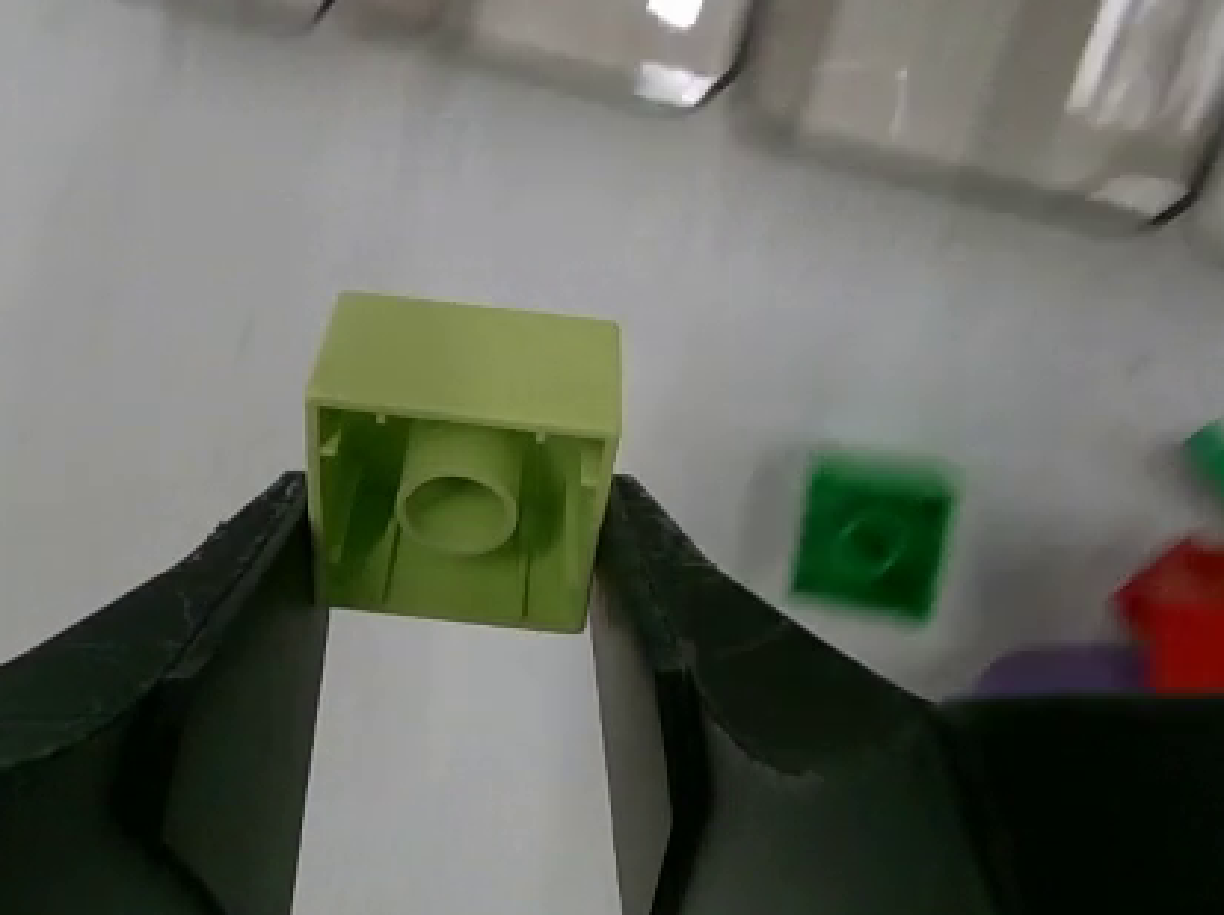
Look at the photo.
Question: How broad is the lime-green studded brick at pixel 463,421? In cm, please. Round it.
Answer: 3 cm

